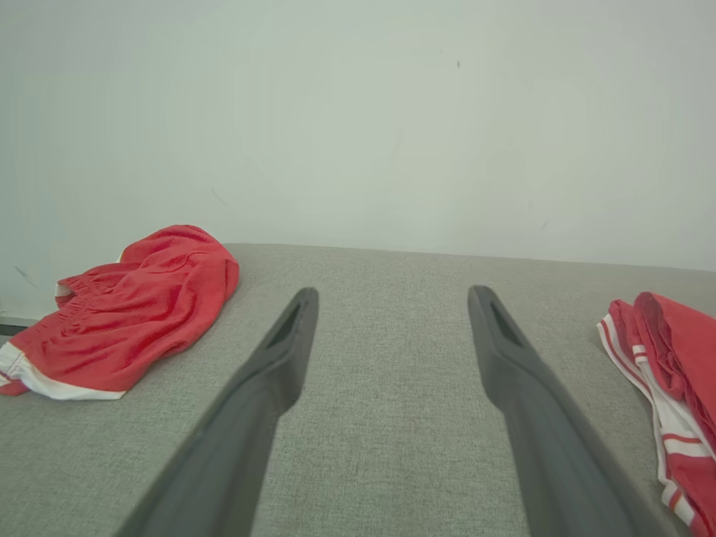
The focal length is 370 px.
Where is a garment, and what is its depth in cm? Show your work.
Position in the image: (141, 304)
Edges: (16, 394), (218, 243)
Size in pixels = sqrt((218 - 16)**2 + (394 - 243)**2) = 252 px
True size ~ 21.8 cm
Distance from the camera = focal length * true size / size in pixels = 370 * 21.8 / 252 = 32.0 cm
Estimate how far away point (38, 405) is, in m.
0.248
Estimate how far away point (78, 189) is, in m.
0.641
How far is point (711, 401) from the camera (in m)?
0.228
